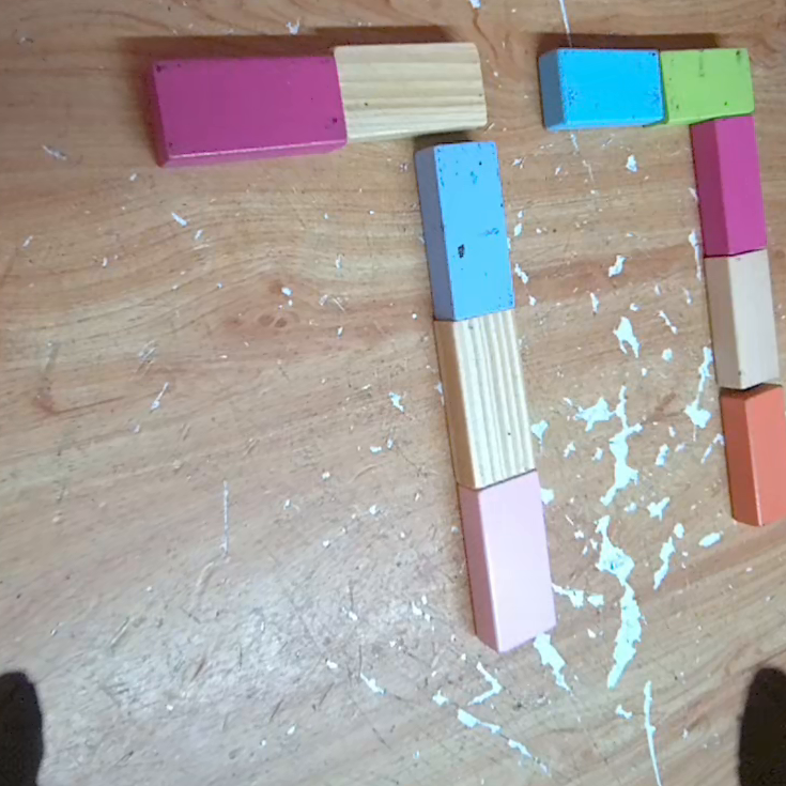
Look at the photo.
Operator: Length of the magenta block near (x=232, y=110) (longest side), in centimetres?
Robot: 6.1
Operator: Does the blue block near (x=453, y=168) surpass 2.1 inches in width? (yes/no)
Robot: No
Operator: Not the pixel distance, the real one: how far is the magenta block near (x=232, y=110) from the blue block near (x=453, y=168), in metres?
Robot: 0.083
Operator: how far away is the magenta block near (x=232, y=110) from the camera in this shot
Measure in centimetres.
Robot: 22.3
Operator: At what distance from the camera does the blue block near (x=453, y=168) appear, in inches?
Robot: 10.3
